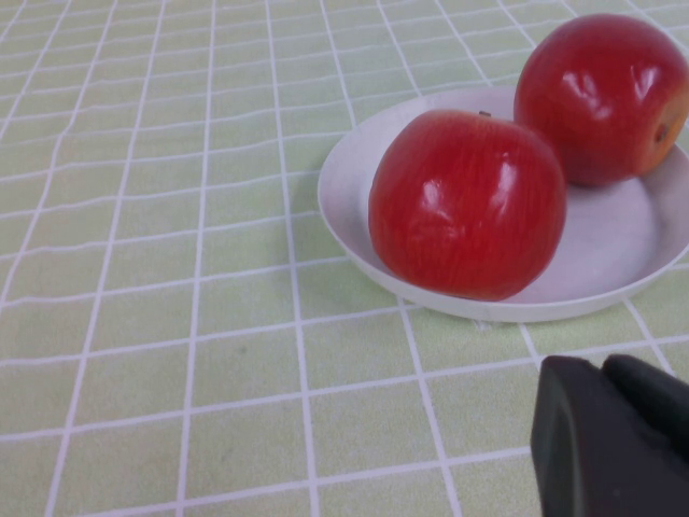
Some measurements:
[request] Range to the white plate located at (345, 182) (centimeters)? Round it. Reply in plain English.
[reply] The white plate located at (345, 182) sits about 35 centimeters away.
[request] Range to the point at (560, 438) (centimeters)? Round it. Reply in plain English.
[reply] The point at (560, 438) sits about 8 centimeters away.
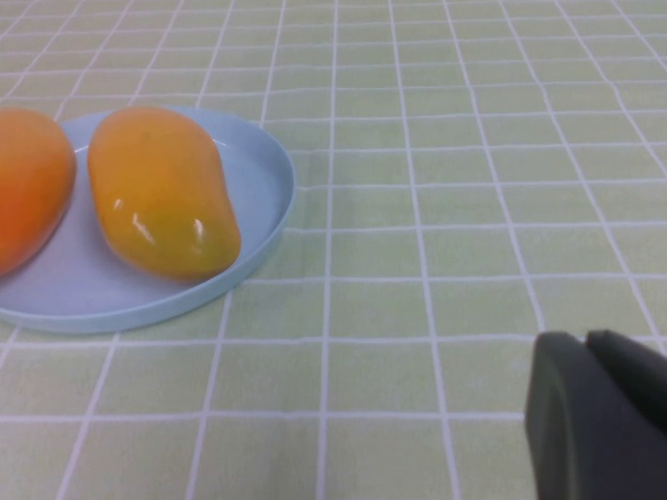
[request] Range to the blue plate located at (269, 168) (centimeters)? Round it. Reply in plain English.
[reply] The blue plate located at (269, 168) sits about 41 centimeters away.
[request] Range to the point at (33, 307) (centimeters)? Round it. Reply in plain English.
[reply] The point at (33, 307) sits about 33 centimeters away.
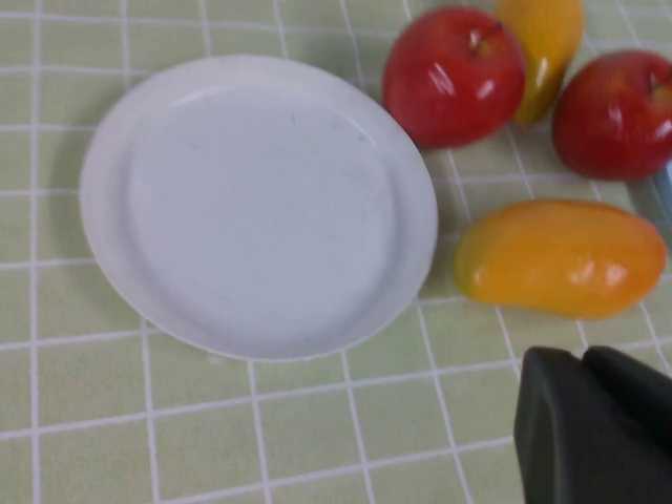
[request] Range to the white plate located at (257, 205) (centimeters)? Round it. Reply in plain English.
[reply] The white plate located at (257, 205) sits about 34 centimeters away.
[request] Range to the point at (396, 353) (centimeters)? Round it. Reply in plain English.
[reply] The point at (396, 353) sits about 33 centimeters away.
